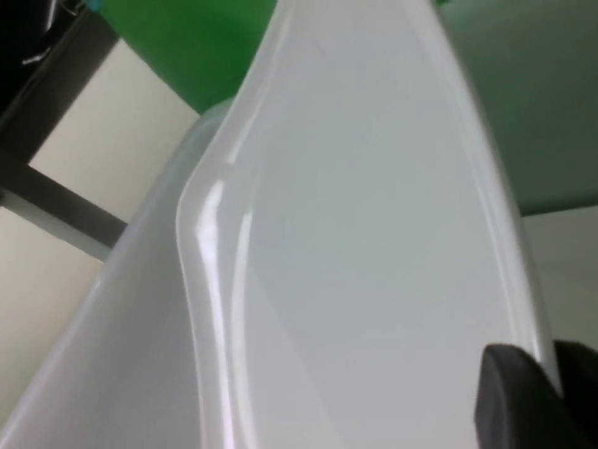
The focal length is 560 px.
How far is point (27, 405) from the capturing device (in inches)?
14.07

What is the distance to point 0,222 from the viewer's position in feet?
5.14

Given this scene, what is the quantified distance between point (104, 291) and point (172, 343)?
59 mm

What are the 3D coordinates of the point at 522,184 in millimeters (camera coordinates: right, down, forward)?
(120, -22, 298)

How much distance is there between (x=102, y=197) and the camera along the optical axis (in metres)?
1.67

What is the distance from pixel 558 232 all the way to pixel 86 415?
1.011 ft

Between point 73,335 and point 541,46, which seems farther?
point 73,335

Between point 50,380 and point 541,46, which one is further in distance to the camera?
point 50,380

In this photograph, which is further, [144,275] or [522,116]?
[144,275]

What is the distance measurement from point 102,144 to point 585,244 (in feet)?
5.13

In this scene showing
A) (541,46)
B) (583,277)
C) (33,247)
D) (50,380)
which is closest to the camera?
(541,46)

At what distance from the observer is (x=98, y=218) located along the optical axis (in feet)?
4.60

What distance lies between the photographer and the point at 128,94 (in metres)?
1.66

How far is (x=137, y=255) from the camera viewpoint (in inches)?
15.41

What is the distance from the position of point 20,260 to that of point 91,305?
1356 mm

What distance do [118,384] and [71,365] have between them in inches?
1.32

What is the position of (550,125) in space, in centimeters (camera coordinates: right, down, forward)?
(11.3, -4.4, 25.1)

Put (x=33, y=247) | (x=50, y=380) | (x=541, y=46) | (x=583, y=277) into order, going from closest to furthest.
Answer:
(x=541, y=46) → (x=583, y=277) → (x=50, y=380) → (x=33, y=247)

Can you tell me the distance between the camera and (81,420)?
1.215 ft

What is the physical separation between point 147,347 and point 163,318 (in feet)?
0.07

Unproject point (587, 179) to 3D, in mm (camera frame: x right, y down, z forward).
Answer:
(141, -22, 272)

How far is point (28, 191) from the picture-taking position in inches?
52.69

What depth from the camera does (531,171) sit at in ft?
0.94
